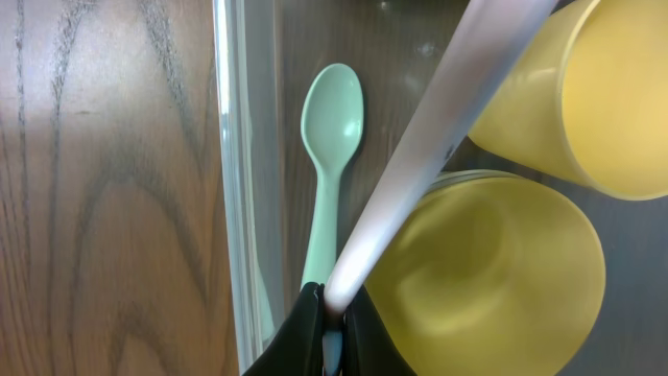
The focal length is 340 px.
The nearer to the camera, of point (x=520, y=221) and point (x=588, y=358), is point (x=520, y=221).
Judging by eye, point (x=295, y=104) is 182 mm from the camera.
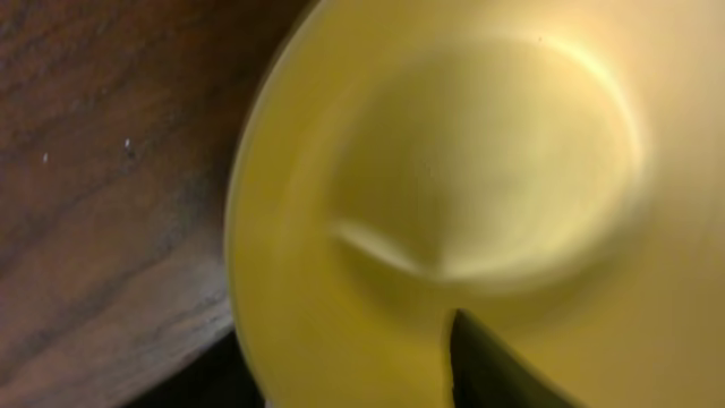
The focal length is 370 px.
Judging by eye, point (x=509, y=387) is 59 mm from the camera.
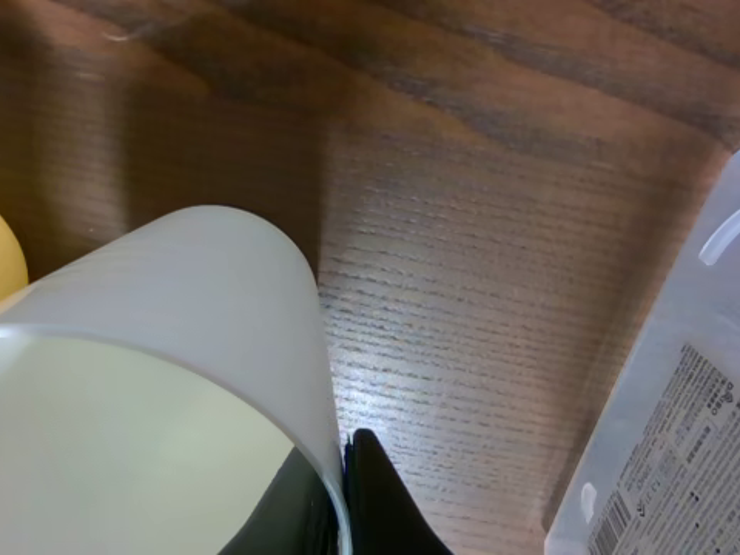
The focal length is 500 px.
Judging by eye, point (x=17, y=421) is 94 mm from the camera.
